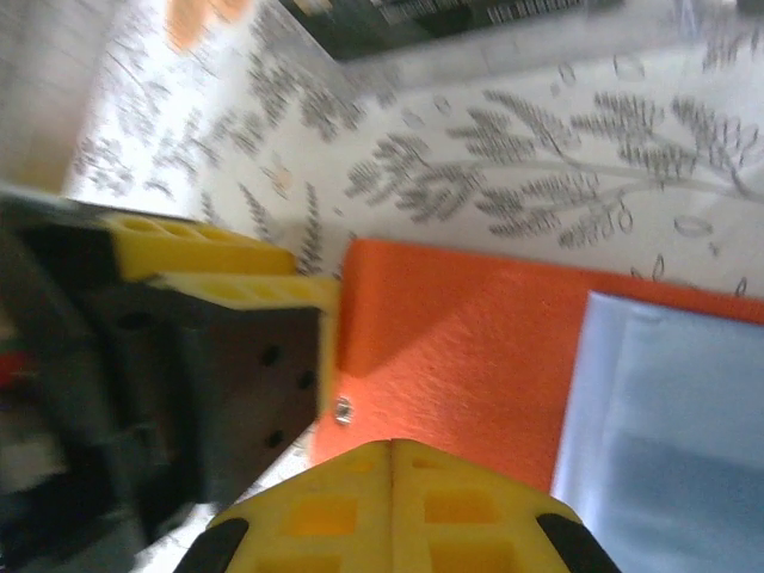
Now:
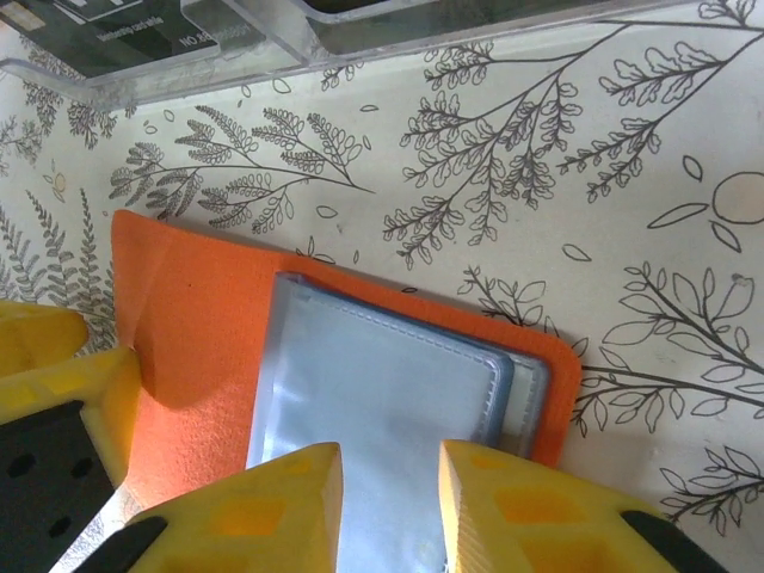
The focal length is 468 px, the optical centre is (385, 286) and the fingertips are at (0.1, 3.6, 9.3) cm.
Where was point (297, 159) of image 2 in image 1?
[647, 157]
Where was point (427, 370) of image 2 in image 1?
out of view
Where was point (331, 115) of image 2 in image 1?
[715, 101]
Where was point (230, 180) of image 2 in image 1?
[530, 181]
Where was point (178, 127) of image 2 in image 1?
[454, 116]
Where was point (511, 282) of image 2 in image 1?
out of view
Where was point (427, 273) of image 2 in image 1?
out of view
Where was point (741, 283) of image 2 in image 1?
out of view
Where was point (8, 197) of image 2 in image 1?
[218, 190]
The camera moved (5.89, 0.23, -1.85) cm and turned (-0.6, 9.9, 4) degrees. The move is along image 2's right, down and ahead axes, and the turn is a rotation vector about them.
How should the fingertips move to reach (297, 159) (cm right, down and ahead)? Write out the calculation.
Same point in image 1: (647, 157)
Lens distortion: small
Corrected for the turn = (647, 157) rotated by (0.6, -9.9, -4) degrees = (541, 147)
Disparity in x = 541 - 297 = 244 px
Pixels from centre = 541 - 385 = 156 px
Depth = (focal length * move right - pixels from centre * move ahead) / disparity = (468 * 5.89 - 156 * (-1.85)) / 244 = (2756.52 - (-288.6)) / 244 = 3045.12 / 244 = 12.5 cm
Right of the camera = (x - centre x) * depth / focal length = (297 - 385) * 12.5 / 468 = -2.4 cm
Down from the camera = (y - centre y) * depth / focal length = (159 - 286) * 12.5 / 468 = -3.4 cm
Offset = (right, down, depth) - fingertips = (-2.4, -3.4, 12.5) - (0.1, 3.6, 9.3) = (-2.5, -7.0, 3.2) cm
If I closed now, would that point be between the fingertips? no
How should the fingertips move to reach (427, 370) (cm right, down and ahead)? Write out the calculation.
Same point in image 1: out of view, so can't triangulate
Depth ~ 9.8 cm
Right of the camera = (x - centre x) * depth / focal length = (427 - 385) * 9.8 / 468 = 0.9 cm
Down from the camera = (y - centre y) * depth / focal length = (370 - 286) * 9.8 / 468 = 1.8 cm
Offset = (right, down, depth) - fingertips = (0.9, 1.8, 9.8) - (0.1, 3.6, 9.3) = (0.8, -1.8, 0.5) cm
If I closed now, would that point be between the fingertips? maybe
